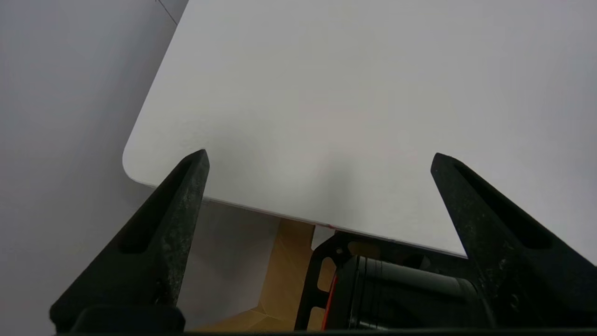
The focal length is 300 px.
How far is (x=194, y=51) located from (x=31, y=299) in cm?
26.3

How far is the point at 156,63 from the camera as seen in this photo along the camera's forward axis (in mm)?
340

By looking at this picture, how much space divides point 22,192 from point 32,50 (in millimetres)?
110

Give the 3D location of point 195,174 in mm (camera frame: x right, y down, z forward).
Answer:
(-36, 2, 106)

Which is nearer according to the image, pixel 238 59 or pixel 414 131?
pixel 414 131

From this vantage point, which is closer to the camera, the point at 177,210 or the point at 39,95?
the point at 177,210

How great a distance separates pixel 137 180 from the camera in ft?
0.858

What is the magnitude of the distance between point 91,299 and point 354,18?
0.938ft

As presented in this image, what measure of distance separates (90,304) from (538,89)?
0.950 feet

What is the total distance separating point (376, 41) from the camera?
0.262m

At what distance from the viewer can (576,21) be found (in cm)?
23.5

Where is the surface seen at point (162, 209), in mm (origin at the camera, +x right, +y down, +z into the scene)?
(-41, 12, 90)

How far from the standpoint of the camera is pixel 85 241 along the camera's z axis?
29.0 cm

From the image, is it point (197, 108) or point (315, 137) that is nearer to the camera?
point (315, 137)

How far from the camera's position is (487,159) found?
21.4 centimetres

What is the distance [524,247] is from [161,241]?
3.63 inches

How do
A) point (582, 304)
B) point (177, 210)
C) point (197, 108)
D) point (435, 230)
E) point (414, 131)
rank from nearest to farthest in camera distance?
1. point (582, 304)
2. point (177, 210)
3. point (435, 230)
4. point (414, 131)
5. point (197, 108)

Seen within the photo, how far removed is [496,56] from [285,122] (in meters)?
0.177

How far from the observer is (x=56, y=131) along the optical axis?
9.95 inches

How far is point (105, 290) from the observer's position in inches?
2.51

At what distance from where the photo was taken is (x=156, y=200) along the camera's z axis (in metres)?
0.091

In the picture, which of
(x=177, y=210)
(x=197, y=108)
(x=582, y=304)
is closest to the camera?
(x=582, y=304)

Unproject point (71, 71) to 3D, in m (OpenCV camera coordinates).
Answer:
(-0.194, -0.084, 0.255)
